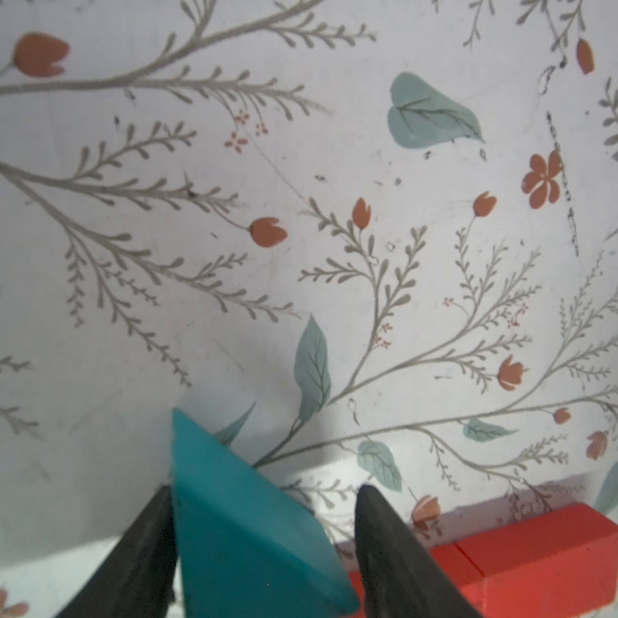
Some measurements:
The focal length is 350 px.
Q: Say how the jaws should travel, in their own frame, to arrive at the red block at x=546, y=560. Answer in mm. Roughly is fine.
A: 91 right; 34 down; 5 forward
